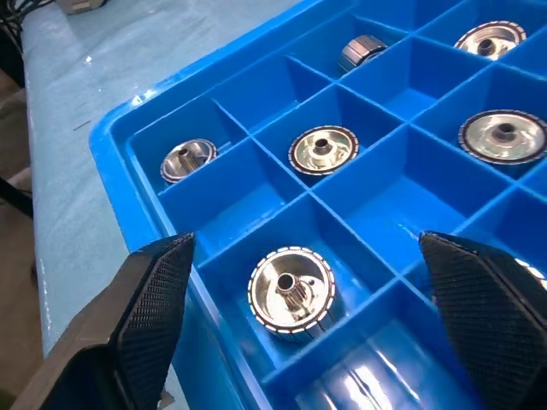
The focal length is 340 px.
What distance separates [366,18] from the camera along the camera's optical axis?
0.216m

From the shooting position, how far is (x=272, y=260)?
0.141 m

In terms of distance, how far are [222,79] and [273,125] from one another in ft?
0.161

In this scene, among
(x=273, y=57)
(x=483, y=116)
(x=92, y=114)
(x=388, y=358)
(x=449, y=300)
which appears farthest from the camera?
(x=92, y=114)

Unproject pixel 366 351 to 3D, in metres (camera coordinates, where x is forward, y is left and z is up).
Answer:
(0.127, -0.037, -0.056)

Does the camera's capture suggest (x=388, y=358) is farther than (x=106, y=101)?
No

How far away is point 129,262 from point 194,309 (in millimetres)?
38

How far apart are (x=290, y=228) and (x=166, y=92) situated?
0.334 feet

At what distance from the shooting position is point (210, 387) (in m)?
0.093

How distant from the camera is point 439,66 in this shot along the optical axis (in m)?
0.182

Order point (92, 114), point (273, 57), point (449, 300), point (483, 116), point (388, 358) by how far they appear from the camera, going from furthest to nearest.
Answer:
point (92, 114), point (273, 57), point (483, 116), point (388, 358), point (449, 300)

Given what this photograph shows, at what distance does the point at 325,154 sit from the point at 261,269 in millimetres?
63

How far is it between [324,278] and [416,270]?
0.035 m

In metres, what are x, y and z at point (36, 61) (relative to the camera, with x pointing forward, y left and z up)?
(0.418, 0.290, 0.179)

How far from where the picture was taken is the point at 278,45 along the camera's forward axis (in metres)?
0.201

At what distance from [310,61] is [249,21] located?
15.4 centimetres

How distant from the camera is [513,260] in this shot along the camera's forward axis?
0.244ft

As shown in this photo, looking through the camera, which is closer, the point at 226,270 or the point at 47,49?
the point at 226,270

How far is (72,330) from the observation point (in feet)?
0.199

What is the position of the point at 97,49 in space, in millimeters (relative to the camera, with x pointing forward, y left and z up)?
(393, 200, 183)

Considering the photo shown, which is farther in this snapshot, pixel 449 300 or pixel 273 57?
pixel 273 57

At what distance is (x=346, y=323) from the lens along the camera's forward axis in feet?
0.346

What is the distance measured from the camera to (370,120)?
0.562 feet
